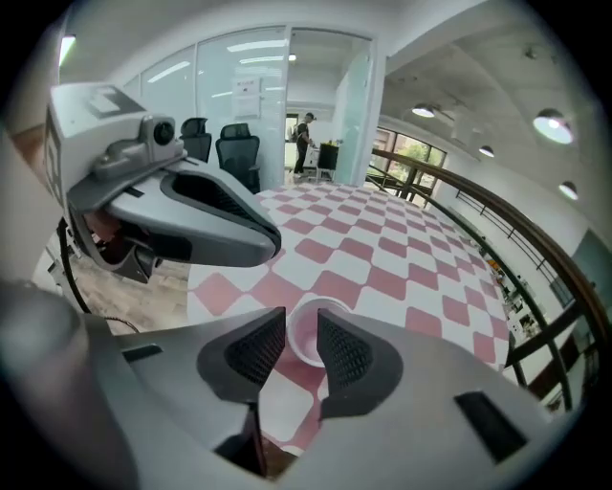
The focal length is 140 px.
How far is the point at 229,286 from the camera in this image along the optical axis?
0.255 m

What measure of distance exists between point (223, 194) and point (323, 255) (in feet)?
0.882

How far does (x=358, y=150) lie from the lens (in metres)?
1.770

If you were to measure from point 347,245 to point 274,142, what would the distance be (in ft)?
6.308

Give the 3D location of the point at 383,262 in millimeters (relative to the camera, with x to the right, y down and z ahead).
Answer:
(201, 53, 320)

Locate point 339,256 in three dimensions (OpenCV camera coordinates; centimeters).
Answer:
(9.2, 3.8, 33.1)

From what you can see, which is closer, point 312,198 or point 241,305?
point 241,305

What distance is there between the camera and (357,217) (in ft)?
1.589

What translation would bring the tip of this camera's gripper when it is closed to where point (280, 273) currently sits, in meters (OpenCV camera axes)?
(-0.033, 0.013, 0.182)

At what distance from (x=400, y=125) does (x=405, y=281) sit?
5.992m

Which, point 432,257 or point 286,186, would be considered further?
point 286,186

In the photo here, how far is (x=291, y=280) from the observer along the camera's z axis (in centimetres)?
27.6

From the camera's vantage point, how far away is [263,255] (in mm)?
92

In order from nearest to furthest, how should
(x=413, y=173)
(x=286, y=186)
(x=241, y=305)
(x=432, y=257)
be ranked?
(x=241, y=305), (x=432, y=257), (x=286, y=186), (x=413, y=173)

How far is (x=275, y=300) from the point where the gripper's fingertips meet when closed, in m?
0.149

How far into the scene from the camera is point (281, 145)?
1.719 metres

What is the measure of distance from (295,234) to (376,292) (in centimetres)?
23.7

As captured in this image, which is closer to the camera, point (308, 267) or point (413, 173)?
point (308, 267)

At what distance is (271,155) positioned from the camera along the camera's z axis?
180.7 centimetres

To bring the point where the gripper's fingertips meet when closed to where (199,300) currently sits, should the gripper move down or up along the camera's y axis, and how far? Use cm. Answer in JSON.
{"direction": "down", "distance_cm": 5.7}

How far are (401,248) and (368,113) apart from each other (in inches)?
80.63

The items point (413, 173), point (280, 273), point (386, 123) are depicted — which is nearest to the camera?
point (280, 273)

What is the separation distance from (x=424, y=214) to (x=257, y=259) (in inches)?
30.86

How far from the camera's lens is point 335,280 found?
27.9 cm

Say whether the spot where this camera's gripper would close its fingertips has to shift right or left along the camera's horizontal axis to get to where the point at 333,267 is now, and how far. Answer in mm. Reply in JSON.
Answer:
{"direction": "right", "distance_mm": 78}

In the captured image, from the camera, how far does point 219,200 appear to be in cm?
10.2

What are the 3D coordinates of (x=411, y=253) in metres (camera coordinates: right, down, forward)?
(0.313, 0.036, 0.350)
